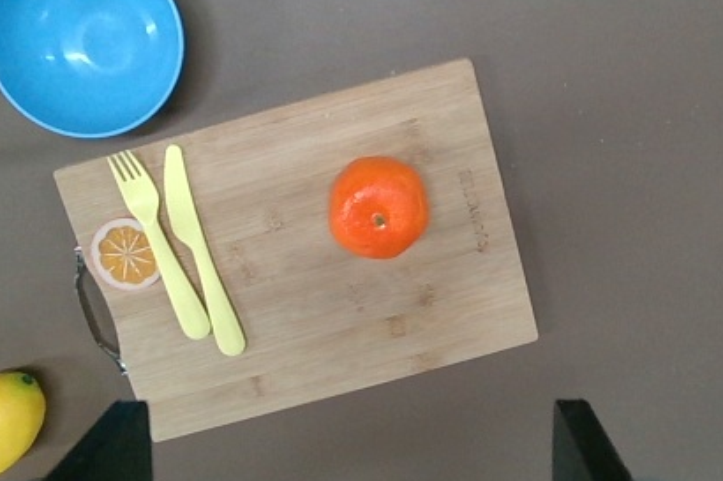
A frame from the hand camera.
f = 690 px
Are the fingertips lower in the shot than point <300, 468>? No.
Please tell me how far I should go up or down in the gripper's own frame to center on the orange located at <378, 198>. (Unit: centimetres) 0.7 cm up.
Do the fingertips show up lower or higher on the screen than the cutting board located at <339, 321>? Lower.
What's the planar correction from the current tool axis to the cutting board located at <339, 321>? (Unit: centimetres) 3.6 cm left; 10.2 cm down.
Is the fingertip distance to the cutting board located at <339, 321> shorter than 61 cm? Yes.
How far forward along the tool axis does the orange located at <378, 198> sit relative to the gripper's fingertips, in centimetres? 30.7 cm.
